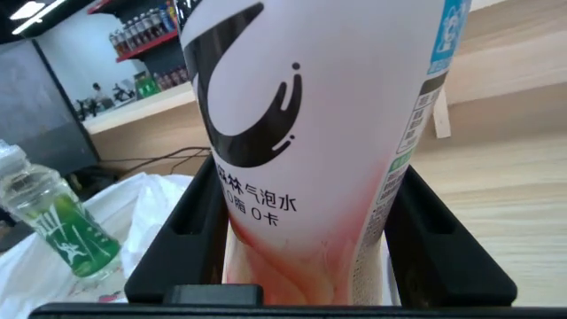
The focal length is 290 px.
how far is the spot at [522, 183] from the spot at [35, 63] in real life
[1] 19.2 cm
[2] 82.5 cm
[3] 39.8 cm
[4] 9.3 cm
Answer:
[2] 82.5 cm
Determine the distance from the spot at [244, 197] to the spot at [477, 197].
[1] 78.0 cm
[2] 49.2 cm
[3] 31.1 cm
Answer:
[3] 31.1 cm
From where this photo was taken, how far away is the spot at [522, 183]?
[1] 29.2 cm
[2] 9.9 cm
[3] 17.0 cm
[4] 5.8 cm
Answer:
[1] 29.2 cm
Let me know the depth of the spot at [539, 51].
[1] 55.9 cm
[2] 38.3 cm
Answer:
[2] 38.3 cm
